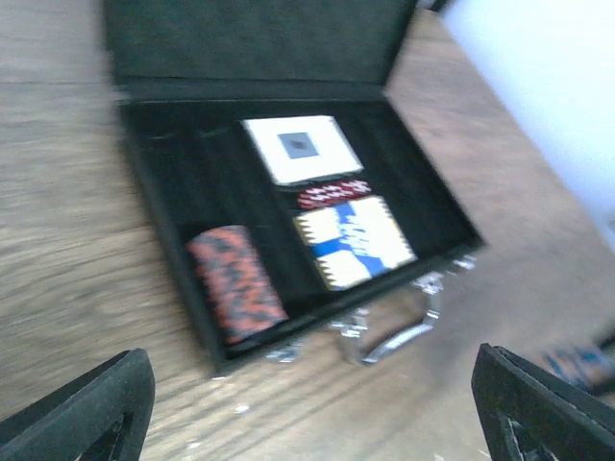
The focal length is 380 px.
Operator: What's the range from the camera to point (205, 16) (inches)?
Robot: 11.0 in
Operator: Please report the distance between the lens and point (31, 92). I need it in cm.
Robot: 27.3 cm
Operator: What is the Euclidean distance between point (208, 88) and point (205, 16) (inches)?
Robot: 2.0 in
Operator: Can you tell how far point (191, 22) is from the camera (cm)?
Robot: 27.6 cm
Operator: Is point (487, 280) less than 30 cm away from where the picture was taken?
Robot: no
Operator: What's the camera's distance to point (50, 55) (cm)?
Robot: 29.6 cm
